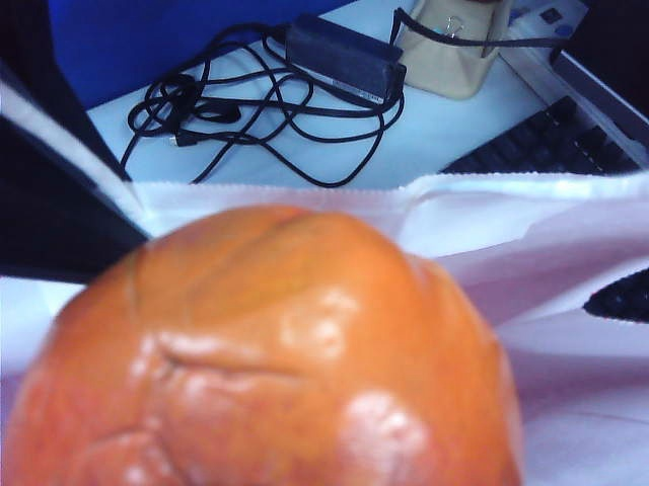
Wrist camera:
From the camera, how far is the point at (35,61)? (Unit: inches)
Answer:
4.0
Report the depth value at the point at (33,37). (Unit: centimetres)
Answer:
10.2
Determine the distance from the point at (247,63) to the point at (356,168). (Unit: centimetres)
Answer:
16.4
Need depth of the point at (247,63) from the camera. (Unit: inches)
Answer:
18.7
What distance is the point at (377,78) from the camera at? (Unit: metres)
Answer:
0.432
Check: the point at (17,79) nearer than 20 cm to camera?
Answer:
yes
